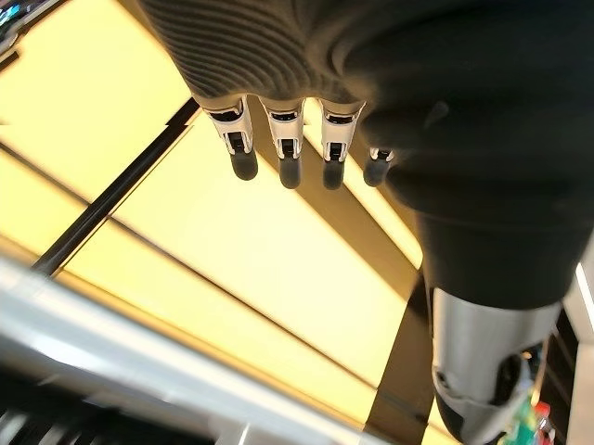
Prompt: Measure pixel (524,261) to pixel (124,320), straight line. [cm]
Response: 34.5

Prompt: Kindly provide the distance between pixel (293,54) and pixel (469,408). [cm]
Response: 11.0

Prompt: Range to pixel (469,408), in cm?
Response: 9.0

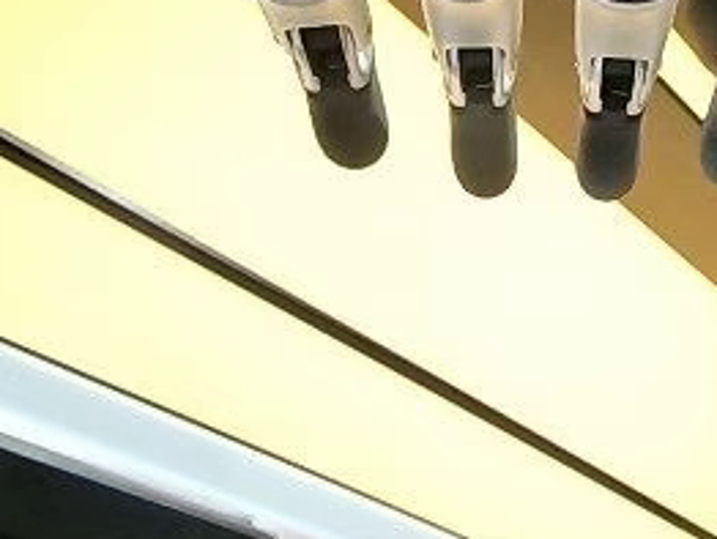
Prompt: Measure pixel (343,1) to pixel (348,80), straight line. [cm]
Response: 2.2

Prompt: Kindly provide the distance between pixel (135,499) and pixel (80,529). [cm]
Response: 1.9

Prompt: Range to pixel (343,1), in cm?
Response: 13.7

